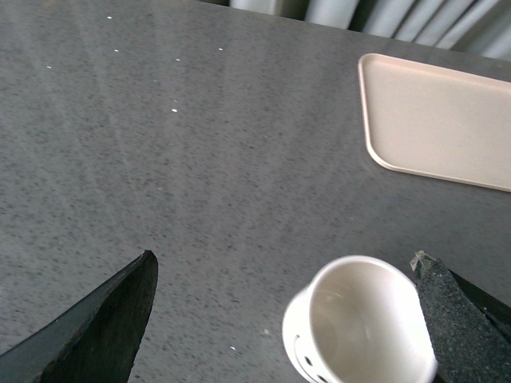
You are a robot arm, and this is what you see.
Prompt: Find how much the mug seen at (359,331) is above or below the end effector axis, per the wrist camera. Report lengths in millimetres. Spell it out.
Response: one hundred seventy-nine millimetres down

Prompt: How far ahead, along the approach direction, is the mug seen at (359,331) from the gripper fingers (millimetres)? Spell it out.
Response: one hundred eight millimetres

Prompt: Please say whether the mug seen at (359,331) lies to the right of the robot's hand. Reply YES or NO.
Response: YES

